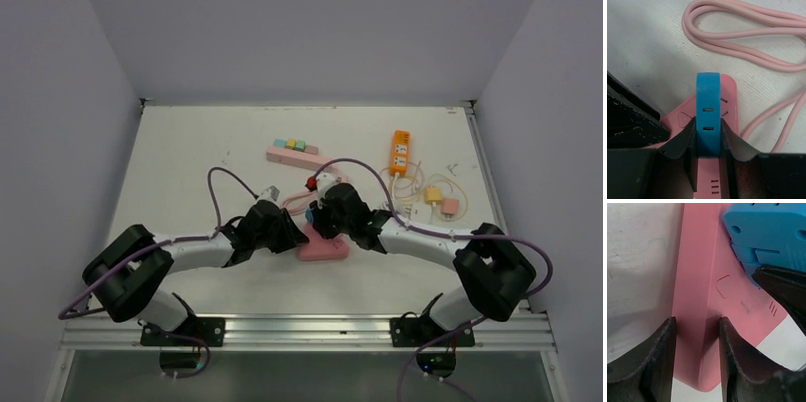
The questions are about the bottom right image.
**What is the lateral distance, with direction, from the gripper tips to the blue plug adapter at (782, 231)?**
right 4.1 cm

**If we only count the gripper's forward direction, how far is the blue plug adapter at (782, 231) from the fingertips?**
0.7 cm

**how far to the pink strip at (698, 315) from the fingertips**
0.8 cm

